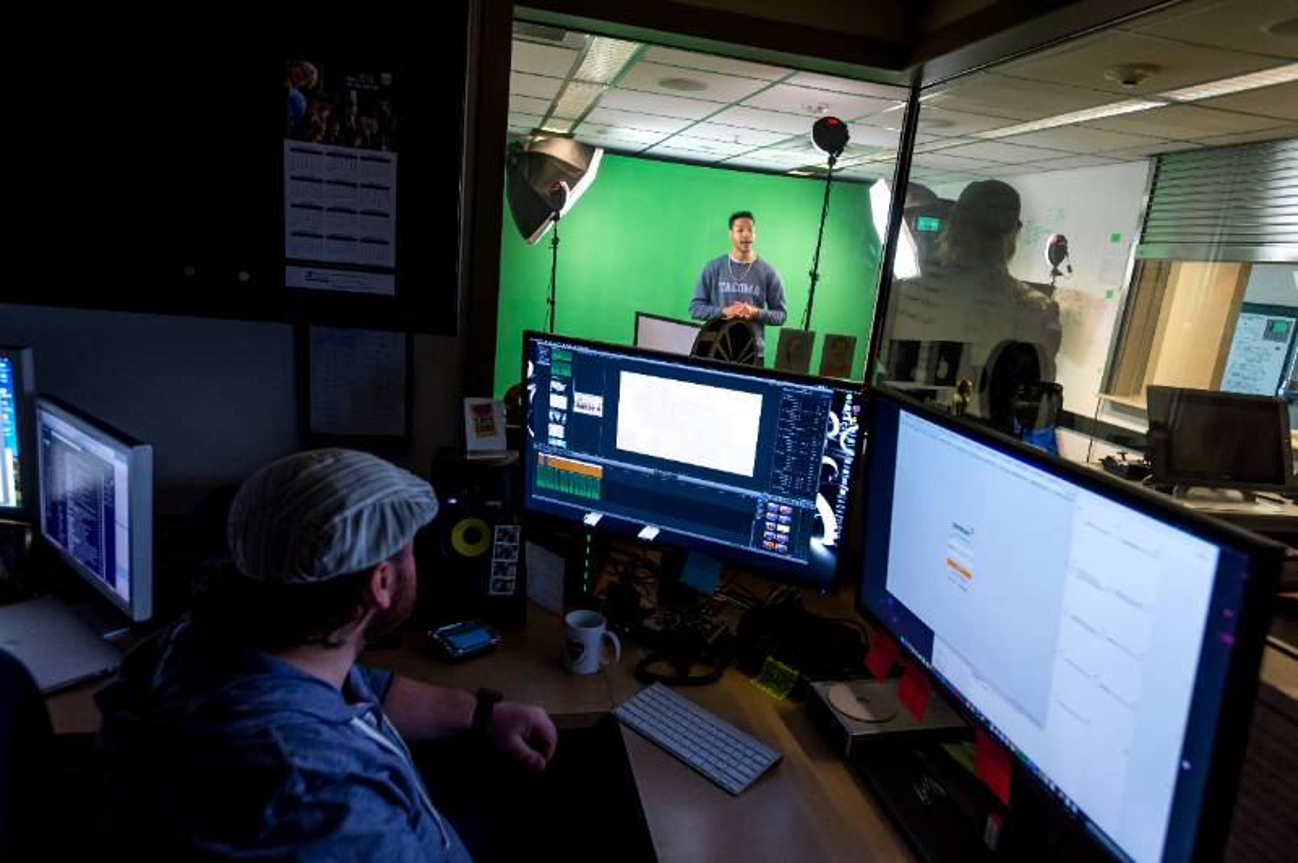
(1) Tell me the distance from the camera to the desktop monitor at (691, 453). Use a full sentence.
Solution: The depth at the desktop monitor at (691, 453) is 1.61 m.
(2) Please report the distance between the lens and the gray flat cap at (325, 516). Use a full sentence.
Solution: The gray flat cap at (325, 516) appears at a camera distance of 1.10 m.
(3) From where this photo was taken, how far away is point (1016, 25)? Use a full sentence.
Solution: Point (1016, 25) sits 1.63 m from the camera.
